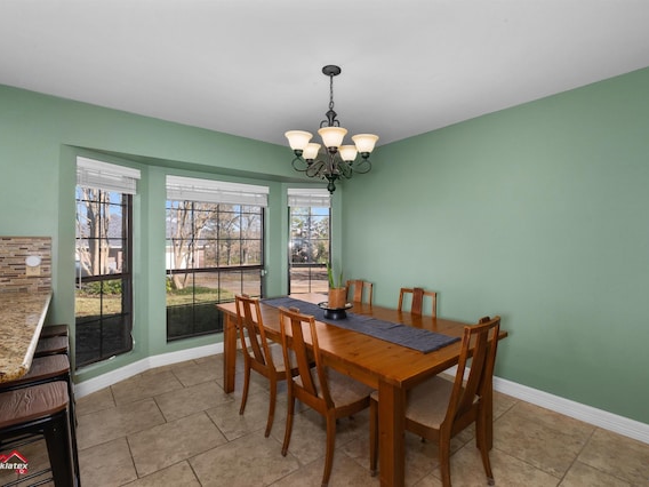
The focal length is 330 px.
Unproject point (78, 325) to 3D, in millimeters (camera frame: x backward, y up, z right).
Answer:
(-2976, -717, -2158)

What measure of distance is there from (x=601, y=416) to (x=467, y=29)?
2.76 m

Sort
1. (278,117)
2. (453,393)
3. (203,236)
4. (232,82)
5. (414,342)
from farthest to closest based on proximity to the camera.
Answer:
1. (203,236)
2. (278,117)
3. (232,82)
4. (414,342)
5. (453,393)

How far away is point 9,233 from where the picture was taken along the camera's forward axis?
2.52m

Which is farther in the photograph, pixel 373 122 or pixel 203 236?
pixel 203 236

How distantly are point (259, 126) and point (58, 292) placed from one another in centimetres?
223

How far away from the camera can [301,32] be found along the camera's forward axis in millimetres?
1847

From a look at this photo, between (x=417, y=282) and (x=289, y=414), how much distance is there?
2.04 m

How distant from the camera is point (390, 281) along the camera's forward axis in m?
3.86

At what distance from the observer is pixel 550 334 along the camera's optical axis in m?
2.58

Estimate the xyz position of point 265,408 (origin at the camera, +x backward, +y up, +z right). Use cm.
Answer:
(-263, -131, -46)

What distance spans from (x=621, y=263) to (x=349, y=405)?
2.13 meters

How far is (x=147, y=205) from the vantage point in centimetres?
344

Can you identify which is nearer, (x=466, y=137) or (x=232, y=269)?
(x=466, y=137)

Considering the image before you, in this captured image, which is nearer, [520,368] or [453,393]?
[453,393]

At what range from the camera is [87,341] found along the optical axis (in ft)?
10.2

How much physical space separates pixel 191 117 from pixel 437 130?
7.93ft

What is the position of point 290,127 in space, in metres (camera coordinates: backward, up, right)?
(-3.33, 1.17, -0.33)

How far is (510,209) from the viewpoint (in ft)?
9.27

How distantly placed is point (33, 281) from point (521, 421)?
383cm

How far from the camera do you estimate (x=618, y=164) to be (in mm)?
2247

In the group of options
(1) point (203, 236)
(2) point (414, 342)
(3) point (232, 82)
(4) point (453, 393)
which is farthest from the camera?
(1) point (203, 236)

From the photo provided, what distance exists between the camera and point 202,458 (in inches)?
80.6
